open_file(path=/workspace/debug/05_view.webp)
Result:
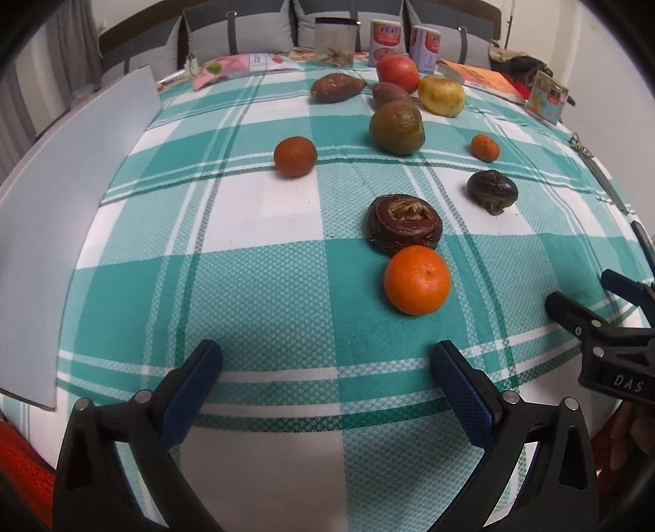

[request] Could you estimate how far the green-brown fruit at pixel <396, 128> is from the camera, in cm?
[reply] Looking through the camera, the green-brown fruit at pixel <396, 128> is about 17.1 cm away.
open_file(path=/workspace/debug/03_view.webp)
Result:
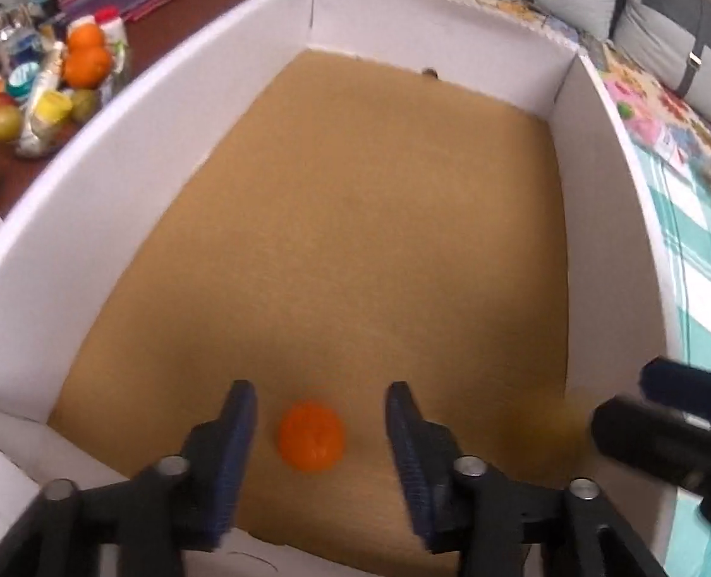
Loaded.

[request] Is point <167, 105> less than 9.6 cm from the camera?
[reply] nope
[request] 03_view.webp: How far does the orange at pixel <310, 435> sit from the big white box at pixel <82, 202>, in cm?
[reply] The straight-line distance between the big white box at pixel <82, 202> and the orange at pixel <310, 435> is 15.9 cm.
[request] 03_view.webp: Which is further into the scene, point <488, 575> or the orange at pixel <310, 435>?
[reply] Checking point <488, 575> against the orange at pixel <310, 435>, the farther from the camera turns out to be the orange at pixel <310, 435>.
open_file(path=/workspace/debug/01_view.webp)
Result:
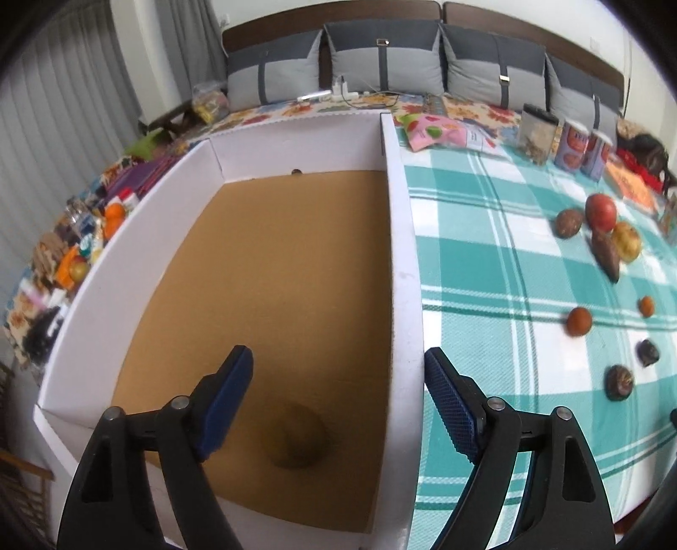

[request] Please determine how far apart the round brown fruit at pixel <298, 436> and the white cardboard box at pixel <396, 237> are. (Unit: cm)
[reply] The round brown fruit at pixel <298, 436> and the white cardboard box at pixel <396, 237> are 16.0 cm apart.
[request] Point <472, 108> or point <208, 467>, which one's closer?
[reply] When point <208, 467> and point <472, 108> are compared by distance to the camera, the closer is point <208, 467>.
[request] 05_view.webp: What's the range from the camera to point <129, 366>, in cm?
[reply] From the lens, point <129, 366> is about 10.3 cm away.
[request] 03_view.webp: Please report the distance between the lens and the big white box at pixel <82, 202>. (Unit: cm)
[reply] The estimated depth of the big white box at pixel <82, 202> from the camera is 15.4 cm.
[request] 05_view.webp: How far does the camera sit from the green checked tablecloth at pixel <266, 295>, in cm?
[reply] The green checked tablecloth at pixel <266, 295> lies at roughly 12.8 cm from the camera.
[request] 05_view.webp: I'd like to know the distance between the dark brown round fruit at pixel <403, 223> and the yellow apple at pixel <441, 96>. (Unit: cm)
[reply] The segment joining the dark brown round fruit at pixel <403, 223> and the yellow apple at pixel <441, 96> has a length of 23.9 cm.
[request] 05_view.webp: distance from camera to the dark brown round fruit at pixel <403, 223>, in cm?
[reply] The z-distance from the camera to the dark brown round fruit at pixel <403, 223> is 12.6 cm.
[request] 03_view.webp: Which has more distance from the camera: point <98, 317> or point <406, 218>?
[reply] As for point <406, 218> and point <98, 317>, the farther away is point <406, 218>.
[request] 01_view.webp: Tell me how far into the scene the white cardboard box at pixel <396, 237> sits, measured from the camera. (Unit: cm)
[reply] The estimated depth of the white cardboard box at pixel <396, 237> from the camera is 15.3 cm.
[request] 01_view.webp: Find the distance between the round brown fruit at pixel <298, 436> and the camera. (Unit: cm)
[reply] Seen from the camera, the round brown fruit at pixel <298, 436> lies at a depth of 17.3 cm.
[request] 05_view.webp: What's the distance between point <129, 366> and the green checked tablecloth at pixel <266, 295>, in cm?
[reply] The direct distance between point <129, 366> and the green checked tablecloth at pixel <266, 295> works out to 9.3 cm.
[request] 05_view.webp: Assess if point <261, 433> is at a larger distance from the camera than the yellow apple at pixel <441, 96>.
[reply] nope
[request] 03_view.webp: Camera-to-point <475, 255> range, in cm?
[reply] Along the camera's viewing axis, point <475, 255> is 26.3 cm out.
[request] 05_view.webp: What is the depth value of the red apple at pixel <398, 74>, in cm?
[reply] The scene depth at the red apple at pixel <398, 74> is 24.6 cm.
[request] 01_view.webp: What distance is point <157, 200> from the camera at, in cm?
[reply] The range from the camera to point <157, 200> is 27.0 cm.
